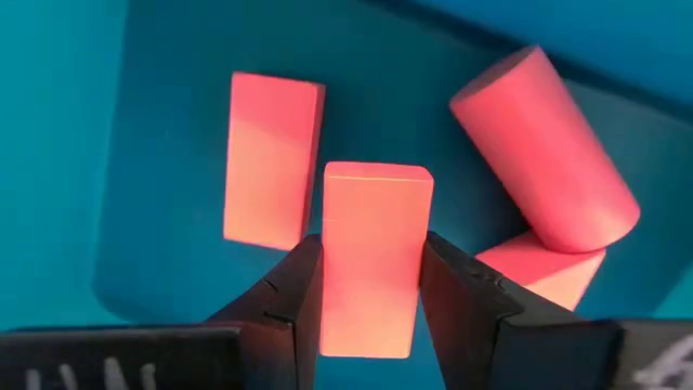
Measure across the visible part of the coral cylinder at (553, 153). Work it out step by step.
Real span ~ 3.3 cm
Endpoints: (504, 187), (591, 129)
Span in the image = sqrt((591 - 504)**2 + (187 - 129)**2) = 105 px
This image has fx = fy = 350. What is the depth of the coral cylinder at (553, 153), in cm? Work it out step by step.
Depth = focal length * real span / span in the image = 350 * 3.3 / 105 = 11.0 cm
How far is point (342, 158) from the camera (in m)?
0.15
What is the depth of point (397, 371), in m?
0.17
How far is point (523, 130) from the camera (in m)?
0.11
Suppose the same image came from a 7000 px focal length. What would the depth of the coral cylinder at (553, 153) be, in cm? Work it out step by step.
Depth = focal length * real span / span in the image = 7000 * 3.3 / 105 = 220.0 cm
